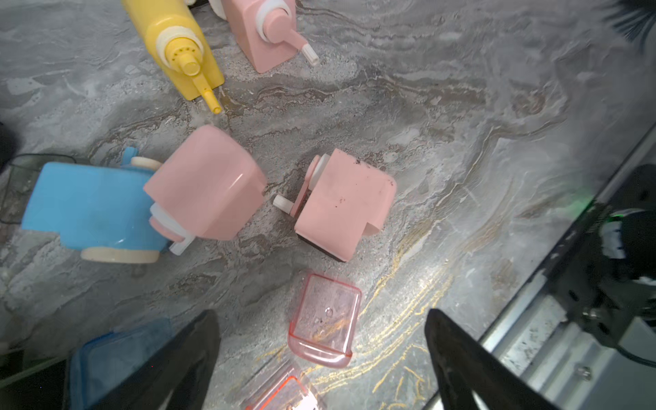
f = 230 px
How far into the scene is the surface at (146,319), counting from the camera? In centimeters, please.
About 20.0 centimeters from the camera.
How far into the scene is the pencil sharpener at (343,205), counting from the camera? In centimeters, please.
About 18.1 centimeters from the camera.
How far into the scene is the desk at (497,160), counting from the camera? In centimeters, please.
About 26.1 centimeters from the camera.
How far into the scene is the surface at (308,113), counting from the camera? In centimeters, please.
About 25.7 centimeters from the camera.
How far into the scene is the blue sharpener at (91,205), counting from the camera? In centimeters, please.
About 16.5 centimeters from the camera.
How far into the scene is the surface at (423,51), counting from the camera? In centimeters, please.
About 28.8 centimeters from the camera.
